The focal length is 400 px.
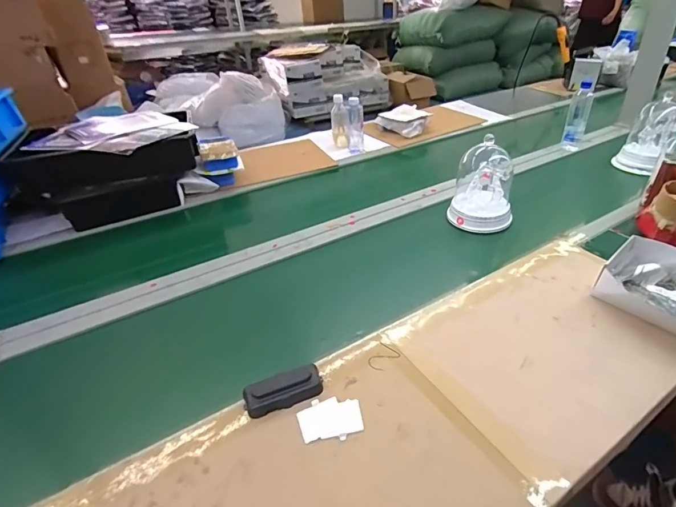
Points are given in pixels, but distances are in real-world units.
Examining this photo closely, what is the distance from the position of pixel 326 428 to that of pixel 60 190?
978mm

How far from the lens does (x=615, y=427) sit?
0.485 metres

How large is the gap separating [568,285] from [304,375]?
1.719ft

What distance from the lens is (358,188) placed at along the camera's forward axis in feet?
4.542

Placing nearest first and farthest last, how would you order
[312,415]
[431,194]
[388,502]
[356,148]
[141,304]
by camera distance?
1. [388,502]
2. [312,415]
3. [141,304]
4. [431,194]
5. [356,148]

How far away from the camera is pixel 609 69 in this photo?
6.496 feet

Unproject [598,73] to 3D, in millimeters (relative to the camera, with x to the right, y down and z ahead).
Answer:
(1326, -915, 1911)

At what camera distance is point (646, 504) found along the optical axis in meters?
0.860

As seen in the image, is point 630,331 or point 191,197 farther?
point 191,197

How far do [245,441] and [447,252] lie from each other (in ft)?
1.884

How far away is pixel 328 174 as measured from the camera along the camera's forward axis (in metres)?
1.328

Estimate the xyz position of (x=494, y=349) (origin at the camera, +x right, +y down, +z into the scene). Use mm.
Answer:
(249, 153, 616)

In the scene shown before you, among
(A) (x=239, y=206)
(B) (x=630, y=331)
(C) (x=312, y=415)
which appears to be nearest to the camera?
(C) (x=312, y=415)

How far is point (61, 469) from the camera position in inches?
23.63

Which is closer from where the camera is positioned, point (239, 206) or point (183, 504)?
point (183, 504)

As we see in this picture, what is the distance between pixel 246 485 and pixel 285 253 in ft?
1.669

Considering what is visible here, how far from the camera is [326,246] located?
84.4 centimetres

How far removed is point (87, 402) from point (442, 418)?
0.525m

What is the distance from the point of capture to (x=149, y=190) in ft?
3.674

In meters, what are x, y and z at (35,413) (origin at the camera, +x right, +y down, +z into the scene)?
(-0.427, 0.228, 0.625)

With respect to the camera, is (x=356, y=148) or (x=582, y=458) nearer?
(x=582, y=458)

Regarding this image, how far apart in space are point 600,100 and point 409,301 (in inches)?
81.35

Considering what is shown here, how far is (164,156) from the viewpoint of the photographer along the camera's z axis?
110.1 cm
